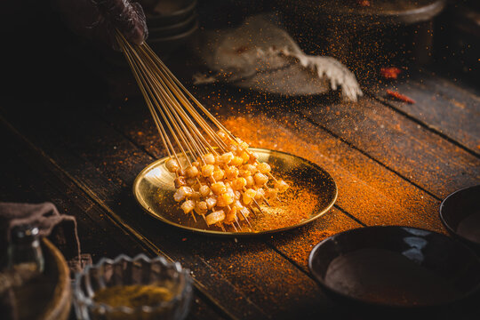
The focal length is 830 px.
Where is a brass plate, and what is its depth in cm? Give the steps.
Position in the image: (281, 165)
Opposite edges: (137, 199), (336, 192)
Size in the image = √((336 − 137)² + (199 − 192)²) = 199 px
True size ≈ 22.4 cm
Distance = focal length × true size ÷ size in the image = 830 × 22.4 ÷ 199 = 93.4 cm
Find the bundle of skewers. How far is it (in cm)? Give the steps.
Position in the image: (202, 148)
Opposite edges: (118, 33), (250, 227)
Size in the image = √((250 − 118)² + (227 − 33)²) = 235 px
True size ≈ 25.7 cm
Distance = focal length × true size ÷ size in the image = 830 × 25.7 ÷ 235 = 90.8 cm
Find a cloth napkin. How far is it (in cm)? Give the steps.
Position in the image: (270, 62)
Opposite edges: (196, 44), (357, 84)
Size in the image = √((357 − 196)² + (84 − 44)²) = 166 px
True size ≈ 24.9 cm
Distance = focal length × true size ÷ size in the image = 830 × 24.9 ÷ 166 = 124.5 cm
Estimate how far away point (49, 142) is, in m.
1.056
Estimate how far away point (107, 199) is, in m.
0.943
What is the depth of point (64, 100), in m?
1.178
